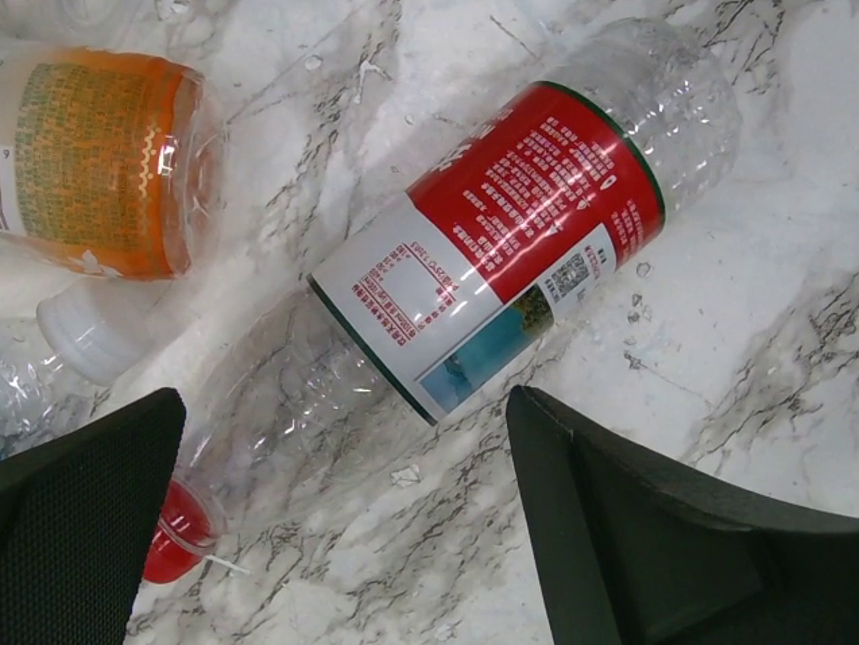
Q1. Working rightmost-first in the camera view, which should be grasped before the other, the bottle at (554,192) or the red cap at (182,536)? Format: JSON
A1. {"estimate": "the bottle"}

Q2. Which side, left or right, should the arm veer to deliberately nudge the red cap at (182,536)? Format: JSON
A2. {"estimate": "left"}

